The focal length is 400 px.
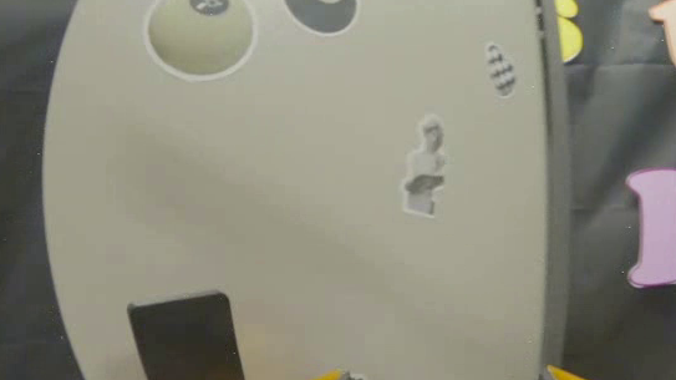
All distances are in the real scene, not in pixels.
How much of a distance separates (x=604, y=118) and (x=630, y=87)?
0.112 metres

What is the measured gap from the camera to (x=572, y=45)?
750mm

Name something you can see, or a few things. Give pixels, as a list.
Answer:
- shoe cabinet door (301, 214)

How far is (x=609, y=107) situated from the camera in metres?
0.714

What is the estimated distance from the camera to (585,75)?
2.421 ft

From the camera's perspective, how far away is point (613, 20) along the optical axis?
698 millimetres

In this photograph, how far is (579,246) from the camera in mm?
744

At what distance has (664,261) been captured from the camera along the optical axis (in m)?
0.650

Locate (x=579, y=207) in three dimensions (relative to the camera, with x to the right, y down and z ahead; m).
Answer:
(0.512, 0.037, 0.747)

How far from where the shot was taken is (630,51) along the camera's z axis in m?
0.682

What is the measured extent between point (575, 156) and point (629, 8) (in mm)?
471

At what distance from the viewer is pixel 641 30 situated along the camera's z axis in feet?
2.176

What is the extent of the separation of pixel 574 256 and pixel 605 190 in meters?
0.183

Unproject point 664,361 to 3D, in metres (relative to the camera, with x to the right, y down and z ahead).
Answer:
(0.755, 0.474, 0.632)

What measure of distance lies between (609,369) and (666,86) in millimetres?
792
